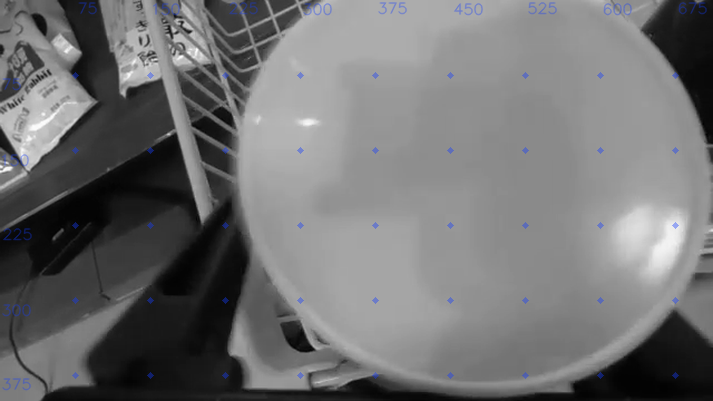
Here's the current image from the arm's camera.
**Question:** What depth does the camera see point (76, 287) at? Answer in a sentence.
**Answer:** Seen from the camera, point (76, 287) lies at a depth of 37 inches.

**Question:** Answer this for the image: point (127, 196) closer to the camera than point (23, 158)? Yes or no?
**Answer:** no

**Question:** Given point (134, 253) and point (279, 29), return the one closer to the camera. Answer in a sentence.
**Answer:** Looking at point (134, 253) and point (279, 29), the camera sits closer to point (279, 29).

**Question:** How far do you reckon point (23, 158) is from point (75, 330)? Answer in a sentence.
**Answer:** In the real scene, point (23, 158) and point (75, 330) are separated by 29 inches, point to point.

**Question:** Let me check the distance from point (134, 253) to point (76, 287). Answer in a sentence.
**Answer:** Taking depth into account, point (134, 253) and point (76, 287) are 8 inches apart.

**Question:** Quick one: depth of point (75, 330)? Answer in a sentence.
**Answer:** Point (75, 330) sits 40 inches from the camera.

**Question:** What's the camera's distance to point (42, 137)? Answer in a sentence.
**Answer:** Looking through the camera, point (42, 137) is about 19 inches away.

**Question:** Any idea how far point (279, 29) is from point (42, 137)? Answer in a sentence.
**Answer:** The 3D distance between point (279, 29) and point (42, 137) comes to 14 inches.

